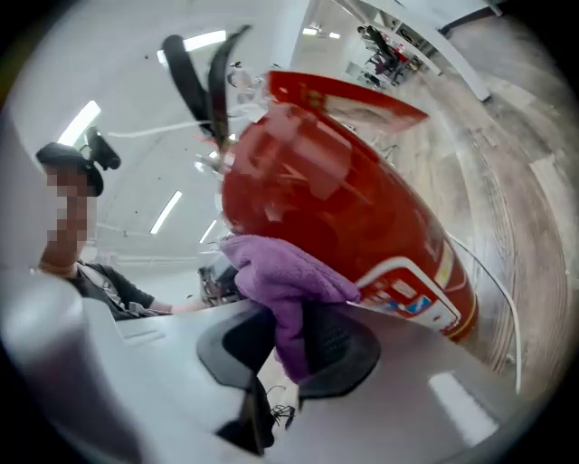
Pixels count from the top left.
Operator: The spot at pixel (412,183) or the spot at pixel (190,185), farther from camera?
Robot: the spot at pixel (190,185)
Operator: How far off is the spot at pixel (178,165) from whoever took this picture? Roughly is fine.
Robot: 2.8m
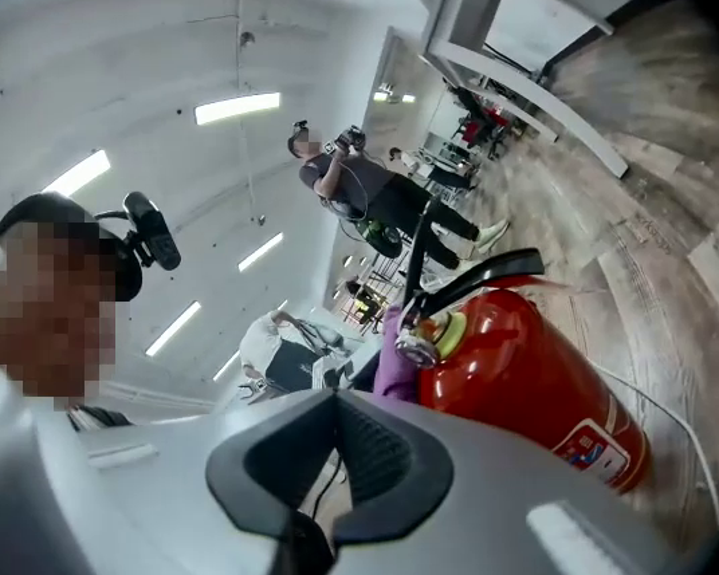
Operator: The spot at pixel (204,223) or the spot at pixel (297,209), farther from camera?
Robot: the spot at pixel (297,209)
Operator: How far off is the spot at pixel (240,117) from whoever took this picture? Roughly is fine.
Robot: 2.1m
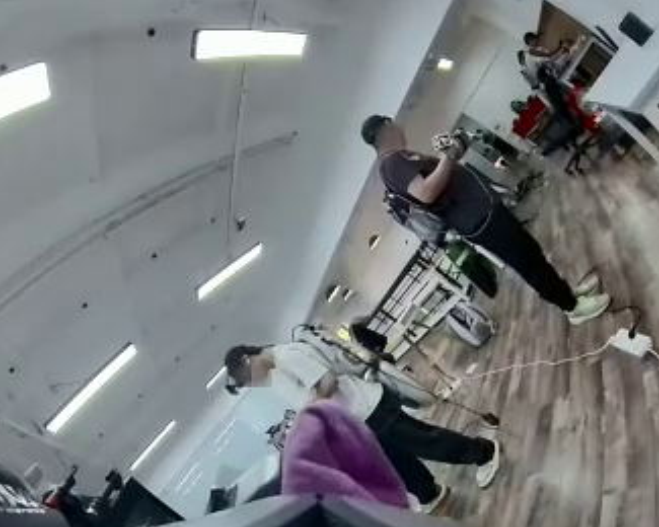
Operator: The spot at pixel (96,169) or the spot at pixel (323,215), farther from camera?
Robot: the spot at pixel (323,215)
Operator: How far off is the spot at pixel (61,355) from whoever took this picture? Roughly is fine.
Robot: 2.6m
